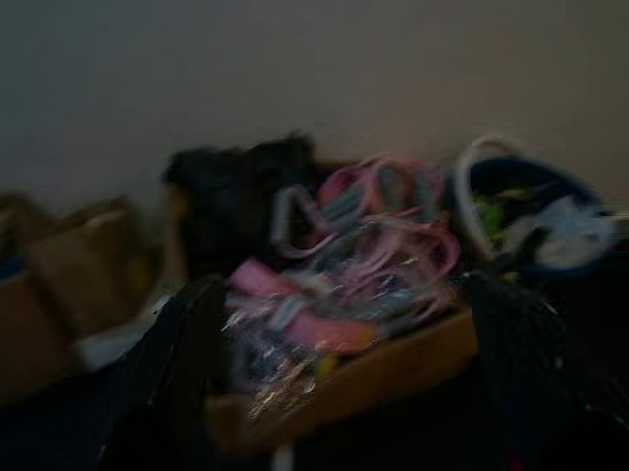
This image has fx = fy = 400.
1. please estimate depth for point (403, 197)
717mm
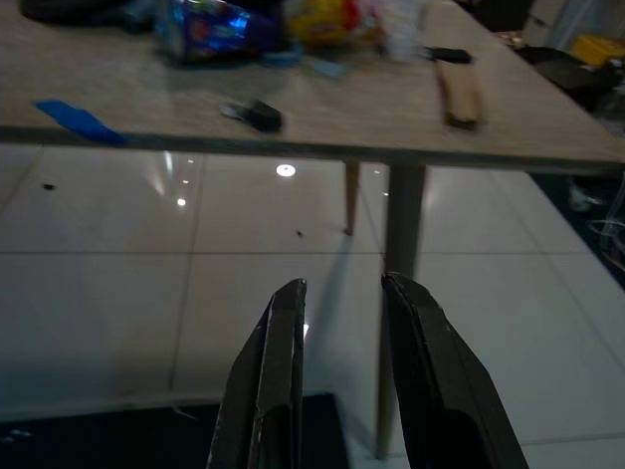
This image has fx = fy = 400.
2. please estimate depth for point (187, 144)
274mm
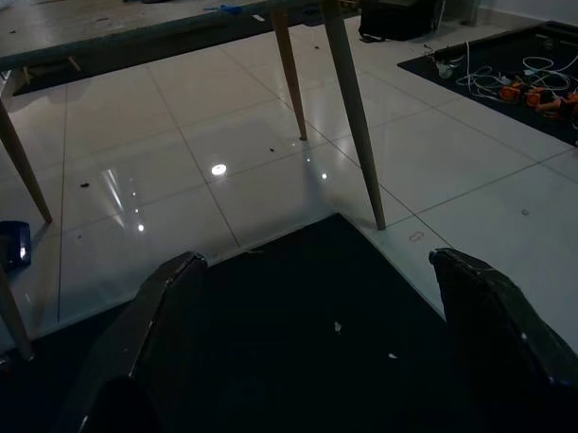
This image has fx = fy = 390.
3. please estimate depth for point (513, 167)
1347mm
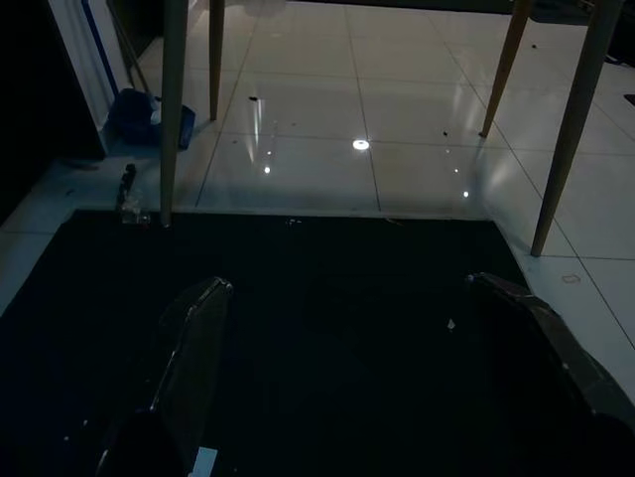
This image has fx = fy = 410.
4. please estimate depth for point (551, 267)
1087mm
